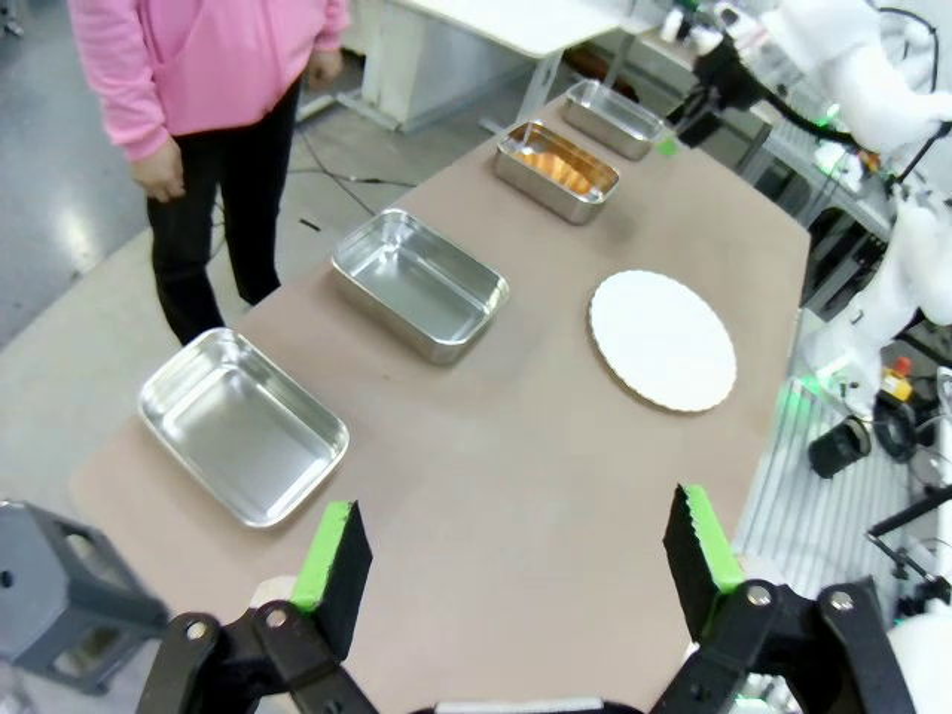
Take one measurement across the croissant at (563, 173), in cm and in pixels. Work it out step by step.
Real span: about 11.5 cm
Edge pixels: (531, 153), (591, 190)
Span in pixels = sqrt((591 - 531)^2 + (190 - 153)^2) = 70 px
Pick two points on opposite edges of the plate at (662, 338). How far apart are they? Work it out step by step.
Real span: about 22.7 cm
Edge pixels: (604, 281), (722, 399)
Span in pixels = sqrt((722 - 604)^2 + (399 - 281)^2) = 167 px
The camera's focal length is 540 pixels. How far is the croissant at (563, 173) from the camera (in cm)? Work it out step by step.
Distance from the camera = focal length * real span / span in pixels = 540 * 11.5 / 70 = 88.7 cm
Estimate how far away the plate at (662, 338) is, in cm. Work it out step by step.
Distance from the camera = focal length * real span / span in pixels = 540 * 22.7 / 167 = 73.4 cm
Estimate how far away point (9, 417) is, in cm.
114.0
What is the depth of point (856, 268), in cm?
186.3
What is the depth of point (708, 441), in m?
0.641
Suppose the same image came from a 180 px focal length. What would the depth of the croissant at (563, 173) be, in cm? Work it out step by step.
Distance from the camera = focal length * real span / span in pixels = 180 * 11.5 / 70 = 29.6 cm
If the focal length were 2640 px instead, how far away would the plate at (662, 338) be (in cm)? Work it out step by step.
Distance from the camera = focal length * real span / span in pixels = 2640 * 22.7 / 167 = 358.9 cm
